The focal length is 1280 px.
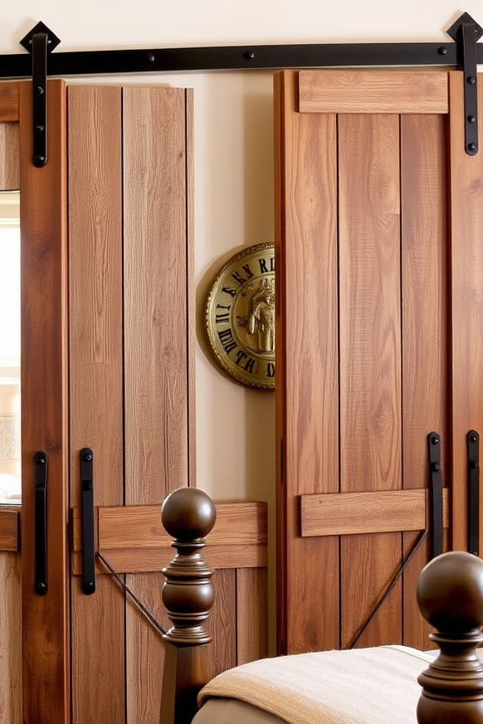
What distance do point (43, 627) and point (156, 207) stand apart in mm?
1370

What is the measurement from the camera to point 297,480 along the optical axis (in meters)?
4.06

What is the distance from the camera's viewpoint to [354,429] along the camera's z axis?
4.13 m

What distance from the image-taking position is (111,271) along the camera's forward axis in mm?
4080

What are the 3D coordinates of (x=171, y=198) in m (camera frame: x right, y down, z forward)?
(-0.23, -0.53, 4.10)

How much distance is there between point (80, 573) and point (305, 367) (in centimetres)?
96

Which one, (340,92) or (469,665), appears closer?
(469,665)

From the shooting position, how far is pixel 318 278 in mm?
4089

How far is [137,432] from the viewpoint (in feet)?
13.4

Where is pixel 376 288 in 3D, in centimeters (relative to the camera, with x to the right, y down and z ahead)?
(44, -24, 415)

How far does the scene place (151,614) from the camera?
4.07 m

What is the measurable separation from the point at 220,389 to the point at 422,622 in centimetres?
100

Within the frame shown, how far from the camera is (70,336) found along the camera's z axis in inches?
160

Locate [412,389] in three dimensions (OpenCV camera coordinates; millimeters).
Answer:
(562, 90, 4182)

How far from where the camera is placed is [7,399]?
4090 mm

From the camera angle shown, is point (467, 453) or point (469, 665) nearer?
point (469, 665)

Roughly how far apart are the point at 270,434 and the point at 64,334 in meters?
0.78

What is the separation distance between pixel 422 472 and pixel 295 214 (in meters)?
0.94

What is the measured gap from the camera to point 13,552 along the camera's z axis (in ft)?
13.2

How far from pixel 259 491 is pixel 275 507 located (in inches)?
4.7
